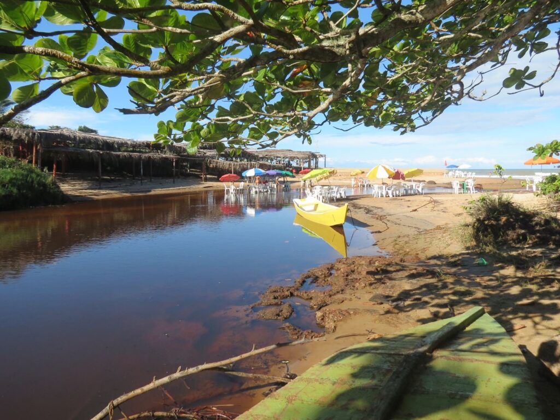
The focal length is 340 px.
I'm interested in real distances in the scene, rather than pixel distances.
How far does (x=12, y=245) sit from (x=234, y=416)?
403 inches

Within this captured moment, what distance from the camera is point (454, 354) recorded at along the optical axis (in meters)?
2.51

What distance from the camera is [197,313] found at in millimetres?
5492

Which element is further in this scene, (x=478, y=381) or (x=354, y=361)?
(x=354, y=361)

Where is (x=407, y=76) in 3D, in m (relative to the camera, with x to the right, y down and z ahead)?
(1.30, -1.37, 3.51)

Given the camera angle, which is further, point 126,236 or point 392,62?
point 126,236

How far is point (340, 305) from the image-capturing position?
212 inches

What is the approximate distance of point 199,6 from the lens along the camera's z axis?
55.6 inches

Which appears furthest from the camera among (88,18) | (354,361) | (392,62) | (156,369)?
(156,369)

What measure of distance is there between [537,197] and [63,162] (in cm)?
2770

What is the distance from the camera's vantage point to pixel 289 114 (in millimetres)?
2895

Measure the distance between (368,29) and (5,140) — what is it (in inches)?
991

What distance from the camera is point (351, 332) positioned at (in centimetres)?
445

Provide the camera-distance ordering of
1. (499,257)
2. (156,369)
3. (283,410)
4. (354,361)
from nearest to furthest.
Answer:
1. (283,410)
2. (354,361)
3. (156,369)
4. (499,257)

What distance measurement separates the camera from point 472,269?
6.50 meters

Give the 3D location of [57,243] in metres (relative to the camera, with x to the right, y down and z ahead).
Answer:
(-6.83, 1.03, 10.51)

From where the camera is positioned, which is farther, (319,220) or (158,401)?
(319,220)

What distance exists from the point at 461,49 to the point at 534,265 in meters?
4.21

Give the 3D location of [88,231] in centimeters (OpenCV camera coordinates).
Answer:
(-697, 77, 1243)

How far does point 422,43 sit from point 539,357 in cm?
293

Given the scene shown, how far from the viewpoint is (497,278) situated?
568 centimetres

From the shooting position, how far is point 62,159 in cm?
2416

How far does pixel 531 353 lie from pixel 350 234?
27.7 ft
